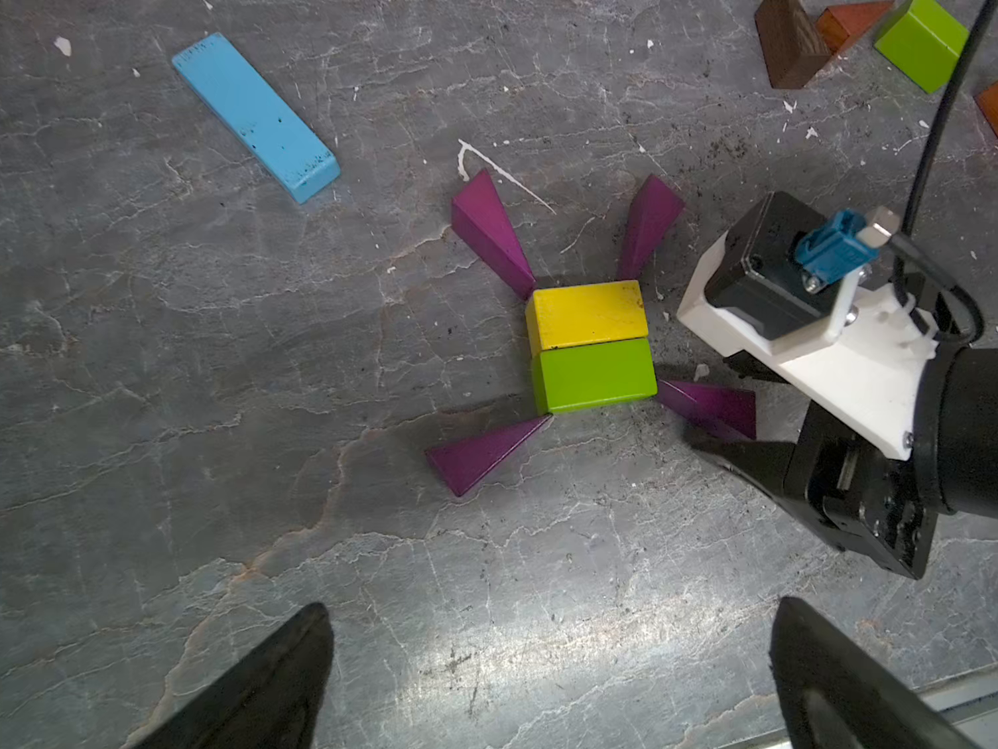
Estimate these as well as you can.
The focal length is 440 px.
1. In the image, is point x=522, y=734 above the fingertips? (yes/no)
No.
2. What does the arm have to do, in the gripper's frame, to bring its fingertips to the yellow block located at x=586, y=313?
Right by 18 mm / up by 13 mm / forward by 159 mm.
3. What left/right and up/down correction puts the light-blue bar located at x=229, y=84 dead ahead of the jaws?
Left by 164 mm / up by 112 mm.
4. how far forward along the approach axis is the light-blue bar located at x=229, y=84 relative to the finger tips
202 mm.
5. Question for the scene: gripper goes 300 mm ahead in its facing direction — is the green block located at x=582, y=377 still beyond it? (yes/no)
No.
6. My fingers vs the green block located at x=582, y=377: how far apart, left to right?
Right by 15 mm.
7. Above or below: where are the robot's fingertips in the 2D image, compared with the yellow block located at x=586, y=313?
Below.
